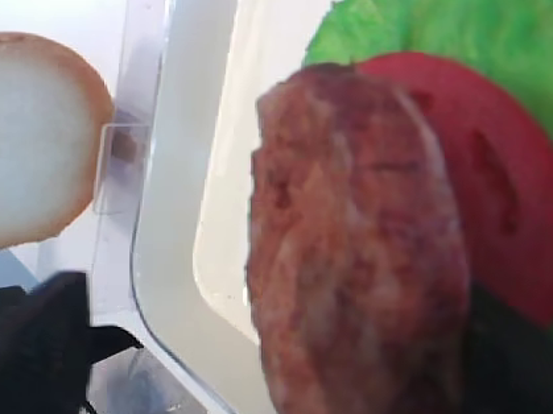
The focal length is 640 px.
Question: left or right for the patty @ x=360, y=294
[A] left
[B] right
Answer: B

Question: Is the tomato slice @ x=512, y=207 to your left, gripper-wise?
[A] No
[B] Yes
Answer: A

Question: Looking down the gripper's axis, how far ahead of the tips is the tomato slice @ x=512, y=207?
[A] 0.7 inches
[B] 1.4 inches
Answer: A

